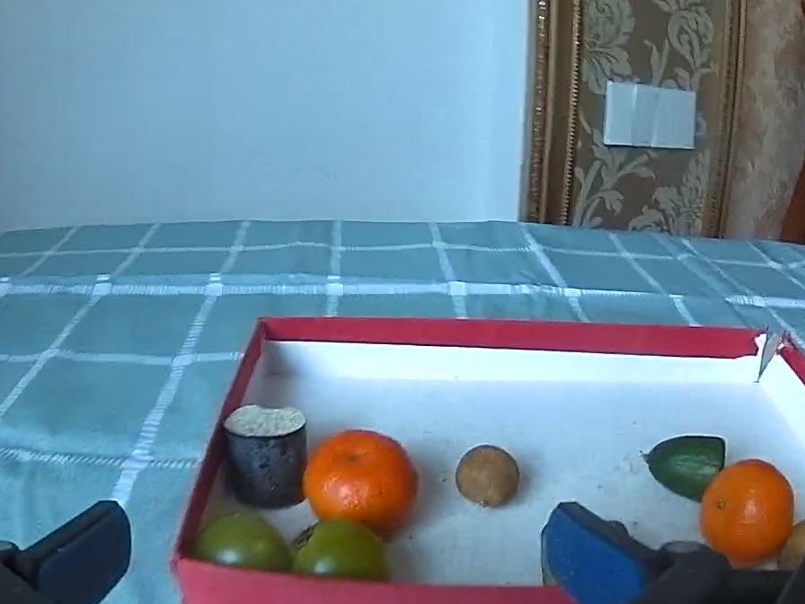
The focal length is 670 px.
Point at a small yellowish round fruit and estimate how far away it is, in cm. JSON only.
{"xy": [485, 475], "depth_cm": 27.4}
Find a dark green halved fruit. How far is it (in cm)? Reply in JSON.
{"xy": [685, 464], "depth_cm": 27.5}
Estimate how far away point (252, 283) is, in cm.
50.6
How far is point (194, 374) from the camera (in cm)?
38.9
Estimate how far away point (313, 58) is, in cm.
79.3
